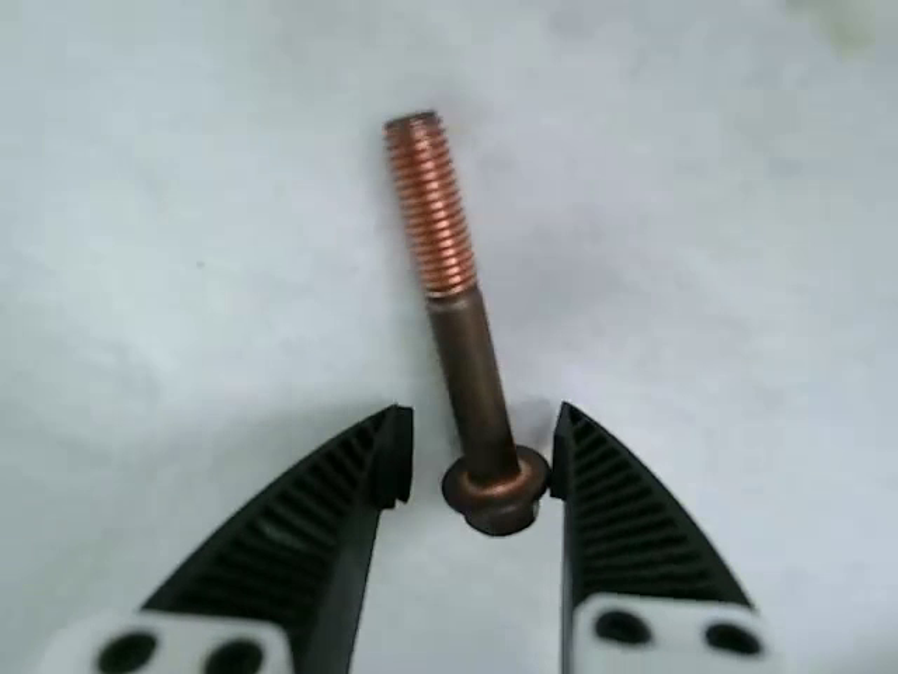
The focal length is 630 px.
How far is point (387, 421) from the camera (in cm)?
11.9
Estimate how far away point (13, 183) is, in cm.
10.4
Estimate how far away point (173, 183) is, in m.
0.106
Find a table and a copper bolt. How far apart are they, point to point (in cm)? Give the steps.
Table: pixel (170, 211), depth: about 10.7 cm
Copper bolt: pixel (456, 323), depth: about 11.2 cm
Difference in the image plane: about 5.2 cm
Depth difference = 11.2 - 10.7 = 0.5 cm
Total distance = sqrt(difference in the image plane^2 + depth difference^2) = sqrt(5.2^2 + 0.5^2) = 5.2 cm
